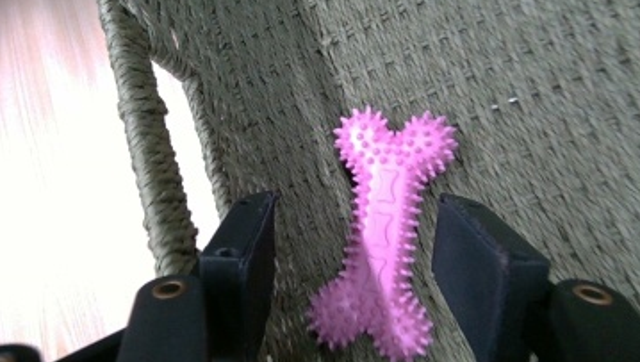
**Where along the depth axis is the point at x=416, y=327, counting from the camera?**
6.6 in

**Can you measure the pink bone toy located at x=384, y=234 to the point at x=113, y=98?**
8.3 in

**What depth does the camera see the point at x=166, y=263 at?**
4.0 in

